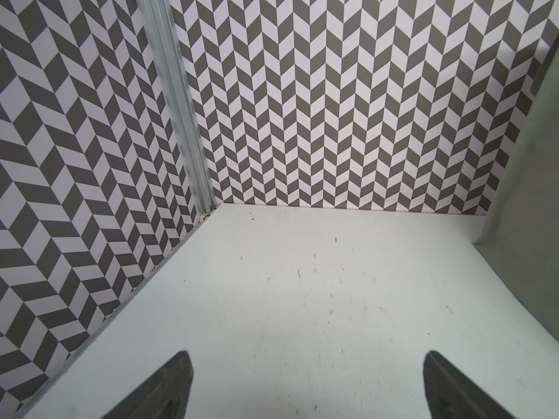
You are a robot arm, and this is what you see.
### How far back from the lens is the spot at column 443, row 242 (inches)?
14.0 in

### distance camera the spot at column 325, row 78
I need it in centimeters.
40.9 cm

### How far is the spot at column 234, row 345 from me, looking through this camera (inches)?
9.1 in

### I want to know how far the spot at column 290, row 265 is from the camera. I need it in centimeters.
32.6 cm

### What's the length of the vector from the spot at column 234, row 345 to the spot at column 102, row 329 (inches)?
8.7 in

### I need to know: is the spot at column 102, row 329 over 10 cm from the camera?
yep

